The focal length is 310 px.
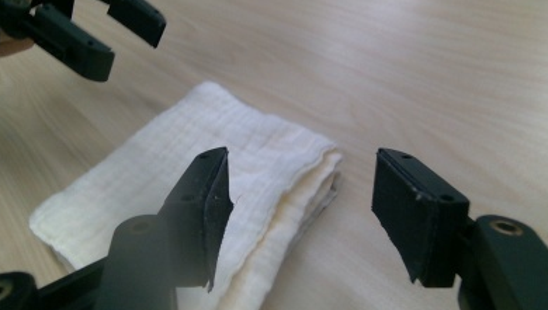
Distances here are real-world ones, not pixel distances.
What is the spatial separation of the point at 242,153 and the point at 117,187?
79 mm

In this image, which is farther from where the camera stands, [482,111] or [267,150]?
[482,111]

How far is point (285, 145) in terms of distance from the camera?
18.9cm

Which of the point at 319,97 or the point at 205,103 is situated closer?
the point at 205,103

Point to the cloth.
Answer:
[180,166]

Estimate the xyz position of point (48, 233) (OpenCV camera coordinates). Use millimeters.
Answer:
(-123, 43, 166)

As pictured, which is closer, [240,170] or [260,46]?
[240,170]

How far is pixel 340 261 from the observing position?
163 mm

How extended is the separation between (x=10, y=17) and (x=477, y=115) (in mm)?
276

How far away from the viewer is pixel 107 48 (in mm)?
157

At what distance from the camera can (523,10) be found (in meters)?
0.280

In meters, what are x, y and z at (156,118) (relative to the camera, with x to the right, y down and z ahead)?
(-0.082, -0.025, 0.212)

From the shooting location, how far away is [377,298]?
149mm

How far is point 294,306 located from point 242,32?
0.268 meters

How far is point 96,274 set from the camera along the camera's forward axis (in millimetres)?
63

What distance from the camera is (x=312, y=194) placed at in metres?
0.168

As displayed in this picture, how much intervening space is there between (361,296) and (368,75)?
17.3 cm

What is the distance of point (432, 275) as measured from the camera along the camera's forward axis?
0.073 m
